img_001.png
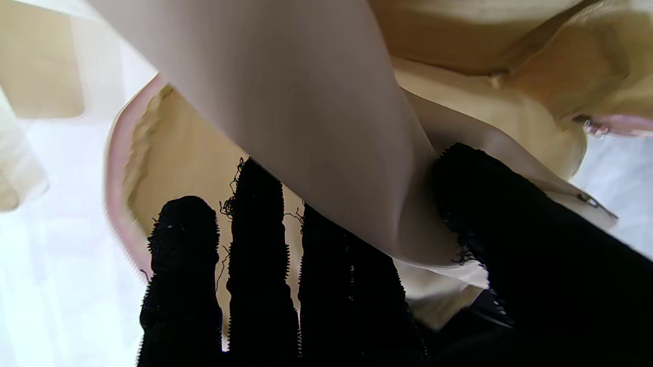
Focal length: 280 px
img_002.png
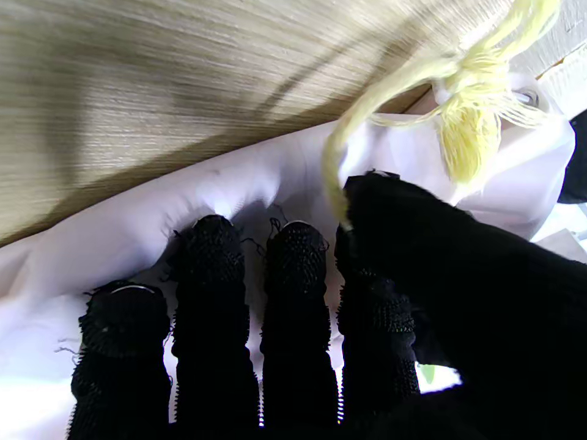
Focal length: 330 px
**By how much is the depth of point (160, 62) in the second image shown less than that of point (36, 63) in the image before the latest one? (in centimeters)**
22.8cm.

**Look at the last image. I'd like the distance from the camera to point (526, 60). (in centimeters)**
18.7cm.

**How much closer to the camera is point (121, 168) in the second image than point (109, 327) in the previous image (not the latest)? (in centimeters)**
30.5cm.

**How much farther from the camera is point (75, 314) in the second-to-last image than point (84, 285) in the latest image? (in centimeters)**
27.1cm.

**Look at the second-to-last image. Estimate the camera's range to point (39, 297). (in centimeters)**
32.3cm.

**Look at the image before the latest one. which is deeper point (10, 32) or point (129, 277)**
Point (129, 277).

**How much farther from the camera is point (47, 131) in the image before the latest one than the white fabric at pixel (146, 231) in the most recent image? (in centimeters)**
22.4cm.

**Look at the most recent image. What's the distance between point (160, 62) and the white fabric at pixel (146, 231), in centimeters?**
4.2cm.

